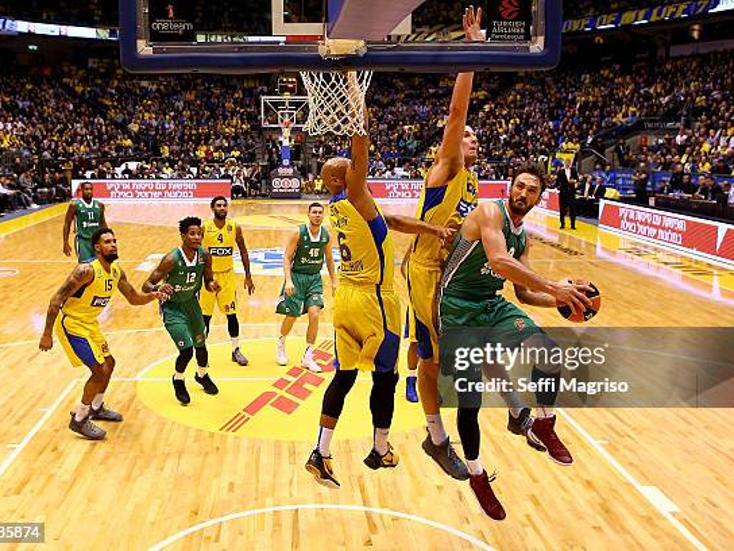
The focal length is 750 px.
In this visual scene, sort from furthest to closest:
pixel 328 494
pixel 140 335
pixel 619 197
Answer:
pixel 619 197
pixel 140 335
pixel 328 494

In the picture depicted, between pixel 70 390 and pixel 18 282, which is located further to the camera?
pixel 18 282

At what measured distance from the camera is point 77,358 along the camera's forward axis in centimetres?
703

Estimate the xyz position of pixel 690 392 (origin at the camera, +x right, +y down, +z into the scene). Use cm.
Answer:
(377, 136, 878)

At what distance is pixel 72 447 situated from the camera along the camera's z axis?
682 cm

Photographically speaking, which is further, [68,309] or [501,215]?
[68,309]

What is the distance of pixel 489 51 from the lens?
14.9ft

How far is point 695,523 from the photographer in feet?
18.4

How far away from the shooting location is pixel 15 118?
32851mm

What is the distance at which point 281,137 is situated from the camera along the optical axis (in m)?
31.4

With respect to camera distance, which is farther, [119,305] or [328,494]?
[119,305]

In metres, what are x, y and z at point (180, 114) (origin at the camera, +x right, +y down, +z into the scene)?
(-9.19, -7.93, 36.90)

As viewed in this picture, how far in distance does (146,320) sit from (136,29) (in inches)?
300

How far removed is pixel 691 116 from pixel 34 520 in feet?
92.6

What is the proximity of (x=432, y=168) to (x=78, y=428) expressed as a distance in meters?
4.21

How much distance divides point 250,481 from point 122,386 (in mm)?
2926

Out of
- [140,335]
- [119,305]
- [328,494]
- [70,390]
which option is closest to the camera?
[328,494]

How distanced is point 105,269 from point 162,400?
1.75 meters

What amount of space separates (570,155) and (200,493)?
27.2 meters

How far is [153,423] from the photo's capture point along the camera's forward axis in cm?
743

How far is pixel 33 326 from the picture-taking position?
10904 millimetres

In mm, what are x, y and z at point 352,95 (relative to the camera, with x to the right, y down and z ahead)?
(-104, -1320, 5507)

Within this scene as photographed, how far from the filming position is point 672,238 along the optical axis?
18.4m
